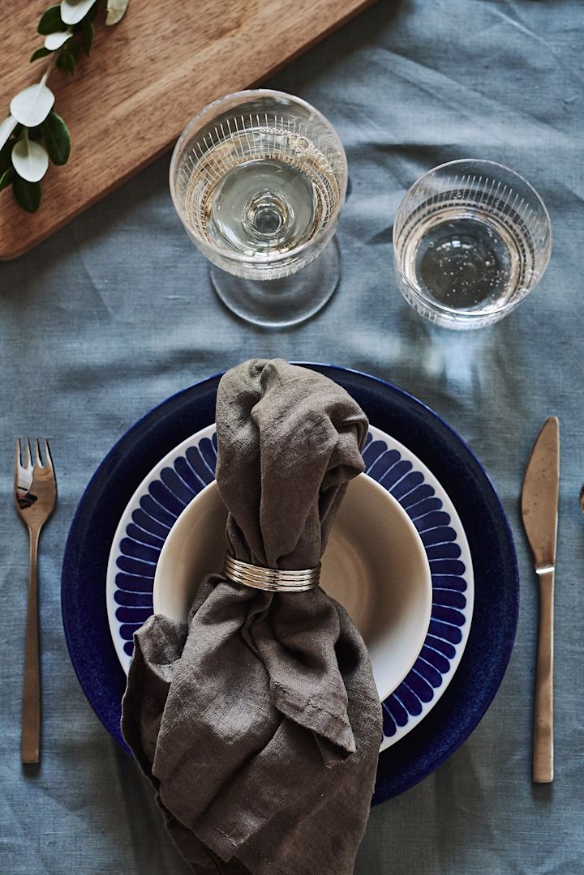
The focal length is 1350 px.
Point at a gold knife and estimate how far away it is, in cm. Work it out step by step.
Pixel: (544, 571)
Opposite edges: (544, 422), (544, 781)
Span in the image = 781 - 422 = 359 px
Real span ~ 22.6 cm
Distance = focal length * real span / span in the image = 1350 * 22.6 / 359 = 85.0 cm
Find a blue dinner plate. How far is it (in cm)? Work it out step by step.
Pixel: (405, 430)
Opposite edges: (75, 522), (517, 599)
Span in the image = sqrt((517 - 75)**2 + (599 - 522)**2) = 449 px
Real span ~ 27.1 cm
Distance = focal length * real span / span in the image = 1350 * 27.1 / 449 = 81.5 cm
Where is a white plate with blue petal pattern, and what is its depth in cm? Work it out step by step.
Pixel: (392, 478)
Opposite edges: (119, 522), (471, 596)
Span in the image = sqrt((471 - 119)**2 + (596 - 522)**2) = 360 px
Real span ~ 21.5 cm
Distance = focal length * real span / span in the image = 1350 * 21.5 / 360 = 80.6 cm
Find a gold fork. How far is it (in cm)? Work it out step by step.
Pixel: (35, 517)
Opposite edges: (30, 761), (37, 438)
Span in the image = sqrt((37 - 30)**2 + (761 - 438)**2) = 323 px
Real span ~ 20.4 cm
Distance = focal length * real span / span in the image = 1350 * 20.4 / 323 = 85.3 cm
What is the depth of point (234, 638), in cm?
74.1
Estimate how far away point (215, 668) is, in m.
0.727
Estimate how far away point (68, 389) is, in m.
0.864
